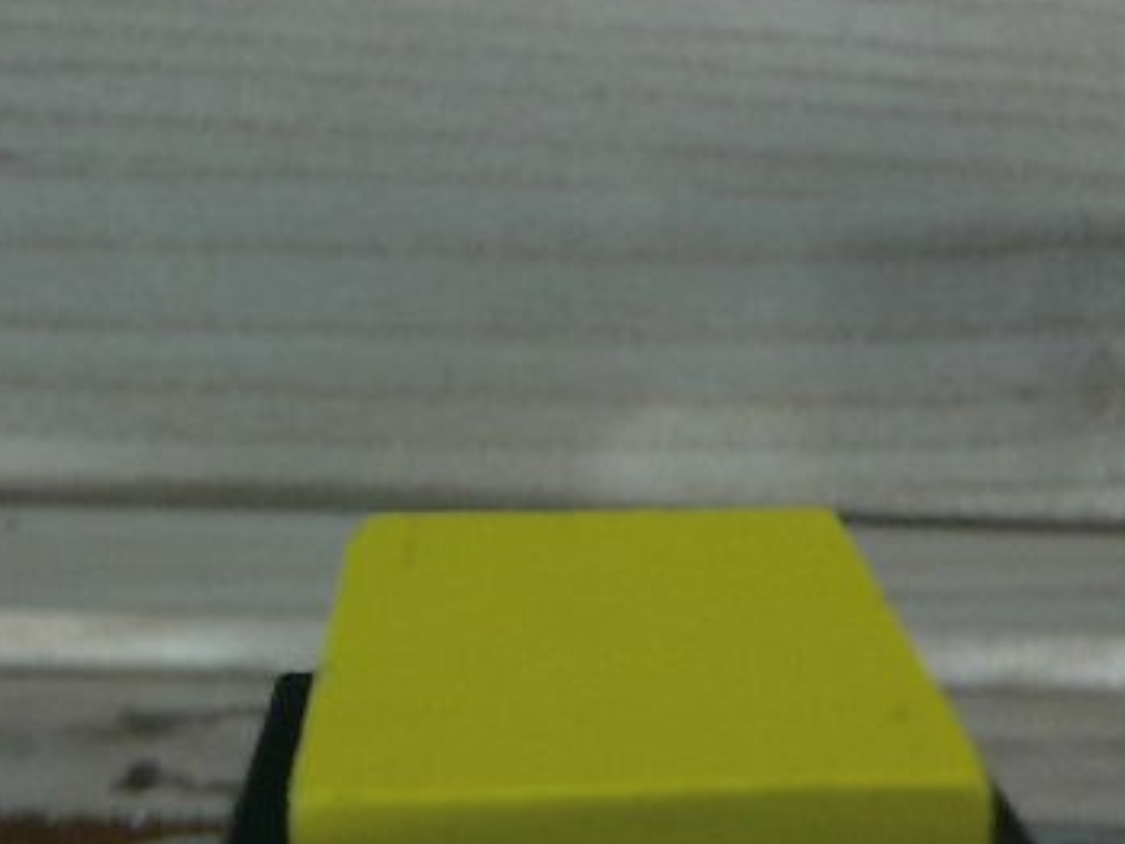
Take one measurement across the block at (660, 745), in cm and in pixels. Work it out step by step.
Actual size ≈ 5.3 cm
Edges: (301, 745), (968, 745)
Apparent size = 968 − 301 = 667 px
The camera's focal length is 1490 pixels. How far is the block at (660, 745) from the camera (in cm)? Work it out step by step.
Distance from the camera = focal length × actual size / apparent size = 1490 × 5.3 / 667 = 11.8 cm
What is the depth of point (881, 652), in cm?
13.1
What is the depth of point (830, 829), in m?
0.11
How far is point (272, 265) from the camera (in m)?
0.23
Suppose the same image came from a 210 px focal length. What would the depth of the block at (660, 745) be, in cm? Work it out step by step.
Distance from the camera = focal length × actual size / apparent size = 210 × 5.3 / 667 = 1.7 cm
